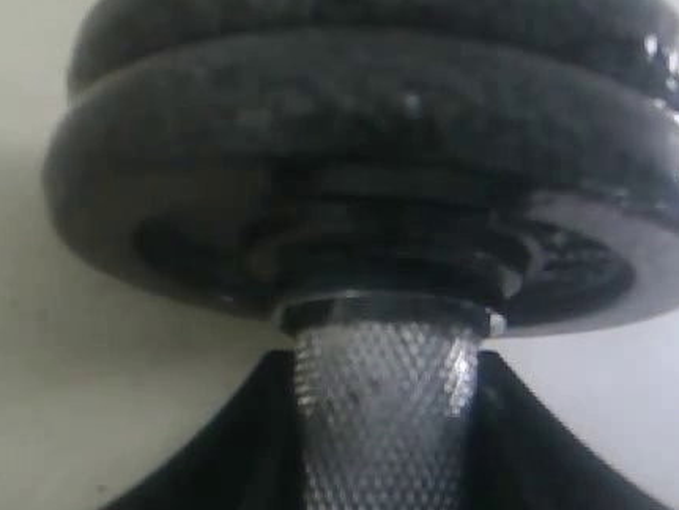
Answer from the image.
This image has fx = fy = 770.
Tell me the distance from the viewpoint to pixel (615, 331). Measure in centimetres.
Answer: 22.5 centimetres
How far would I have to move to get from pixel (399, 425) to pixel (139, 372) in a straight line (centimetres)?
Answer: 7.6 centimetres
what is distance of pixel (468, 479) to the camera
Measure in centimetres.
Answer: 9.9 centimetres
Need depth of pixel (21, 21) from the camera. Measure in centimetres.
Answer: 16.6 centimetres
